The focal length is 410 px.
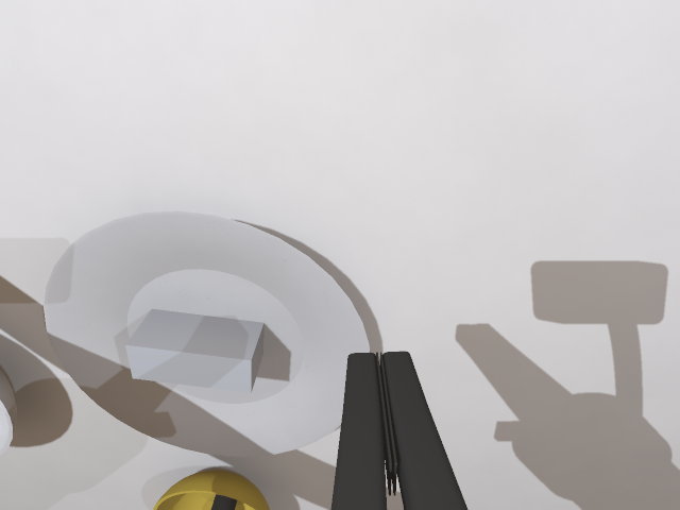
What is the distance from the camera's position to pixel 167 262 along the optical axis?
10.70 inches

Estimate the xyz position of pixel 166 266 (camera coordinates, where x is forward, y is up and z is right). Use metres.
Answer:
(0.274, -0.007, -0.116)

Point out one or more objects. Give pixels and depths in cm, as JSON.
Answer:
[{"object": "cap", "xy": [223, 503], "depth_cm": 40.4}, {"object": "plate", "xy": [210, 285], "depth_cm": 28.3}, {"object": "block", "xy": [197, 351], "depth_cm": 26.7}, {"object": "bowl", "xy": [213, 485], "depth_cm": 36.1}]

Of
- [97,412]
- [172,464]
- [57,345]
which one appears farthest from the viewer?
[172,464]

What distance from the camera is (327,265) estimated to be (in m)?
0.273

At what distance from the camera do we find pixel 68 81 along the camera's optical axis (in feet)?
0.733

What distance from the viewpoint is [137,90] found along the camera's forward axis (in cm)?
22.4

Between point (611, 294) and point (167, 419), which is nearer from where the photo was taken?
point (611, 294)

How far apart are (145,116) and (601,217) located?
0.894ft

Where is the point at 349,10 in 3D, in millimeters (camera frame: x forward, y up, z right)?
(198, 119, 4)

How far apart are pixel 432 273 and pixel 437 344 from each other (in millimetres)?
63

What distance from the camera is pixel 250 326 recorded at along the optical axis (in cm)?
29.2

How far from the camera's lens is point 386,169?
9.36 inches

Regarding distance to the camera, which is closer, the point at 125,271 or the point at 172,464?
the point at 125,271

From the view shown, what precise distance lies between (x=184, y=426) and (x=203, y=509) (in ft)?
0.453

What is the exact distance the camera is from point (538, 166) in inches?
9.11

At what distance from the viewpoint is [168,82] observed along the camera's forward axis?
8.68 inches

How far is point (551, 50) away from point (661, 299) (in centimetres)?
18.3
